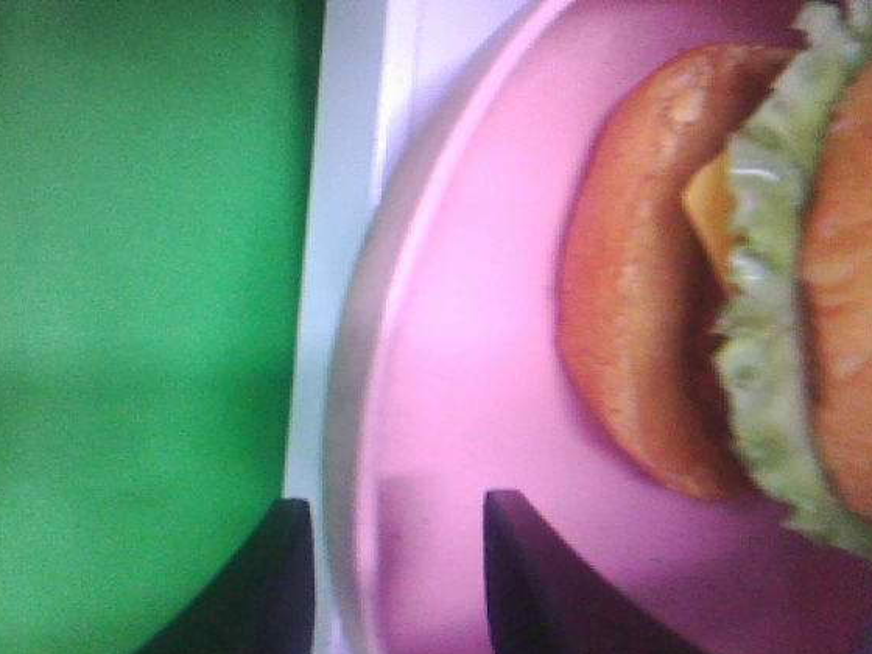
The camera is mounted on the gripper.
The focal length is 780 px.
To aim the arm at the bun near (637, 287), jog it 57 millimetres to the right and 21 millimetres up.
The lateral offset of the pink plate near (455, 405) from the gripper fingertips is 16 millimetres to the right.
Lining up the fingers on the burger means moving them 71 millimetres to the right and 29 millimetres up.
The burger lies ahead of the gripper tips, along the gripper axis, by 57 millimetres.
